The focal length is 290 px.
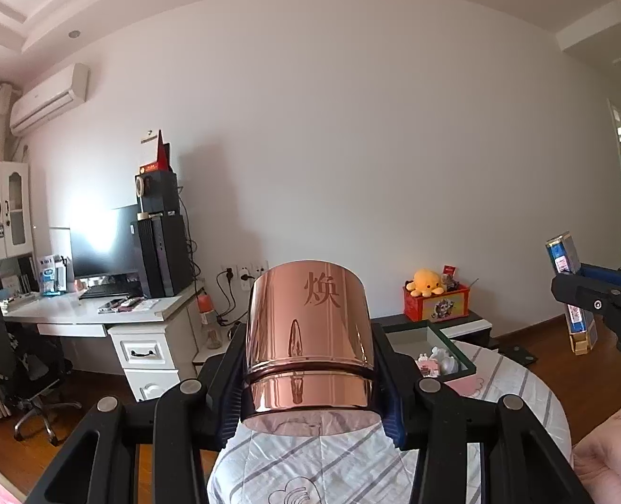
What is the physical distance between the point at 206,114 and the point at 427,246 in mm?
1440

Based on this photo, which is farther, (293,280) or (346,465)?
(346,465)

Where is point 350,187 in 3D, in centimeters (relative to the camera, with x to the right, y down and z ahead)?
(21.1, -34.0, 149.7)

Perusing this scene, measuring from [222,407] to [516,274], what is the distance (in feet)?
6.854

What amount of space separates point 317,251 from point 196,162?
2.671 ft

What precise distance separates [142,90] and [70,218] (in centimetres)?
95.1

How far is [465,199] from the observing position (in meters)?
1.530

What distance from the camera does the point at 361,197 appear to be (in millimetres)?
1505

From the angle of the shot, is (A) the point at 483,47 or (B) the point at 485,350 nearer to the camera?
(B) the point at 485,350

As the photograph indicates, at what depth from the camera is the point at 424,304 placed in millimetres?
1369

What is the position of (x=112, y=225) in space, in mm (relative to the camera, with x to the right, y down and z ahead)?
(-1068, -147, 1313)

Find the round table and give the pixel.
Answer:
(527, 398)

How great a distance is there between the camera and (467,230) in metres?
1.554

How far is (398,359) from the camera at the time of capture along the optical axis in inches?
3.48

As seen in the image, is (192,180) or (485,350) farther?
(192,180)

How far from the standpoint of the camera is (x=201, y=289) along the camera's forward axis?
1465 millimetres

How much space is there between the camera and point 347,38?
138.8cm

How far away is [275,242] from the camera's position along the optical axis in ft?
4.964
